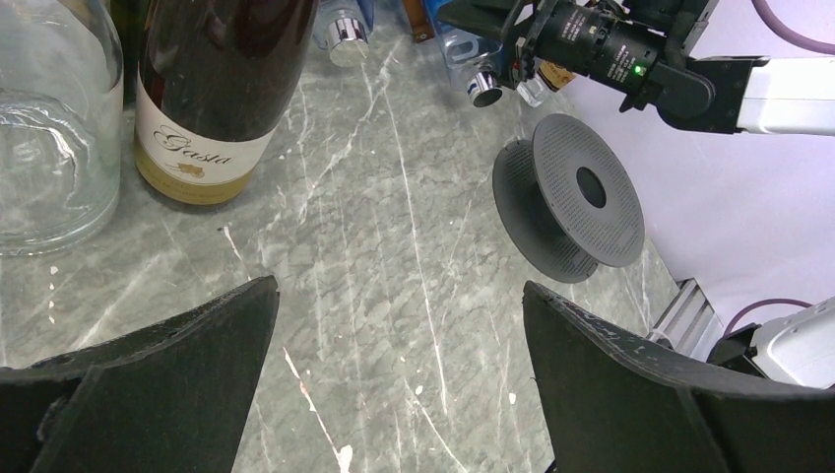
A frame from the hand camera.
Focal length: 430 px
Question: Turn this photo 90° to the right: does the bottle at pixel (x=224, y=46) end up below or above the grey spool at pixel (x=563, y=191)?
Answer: above

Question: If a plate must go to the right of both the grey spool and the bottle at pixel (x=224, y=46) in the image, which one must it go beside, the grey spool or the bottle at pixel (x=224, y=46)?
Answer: the grey spool

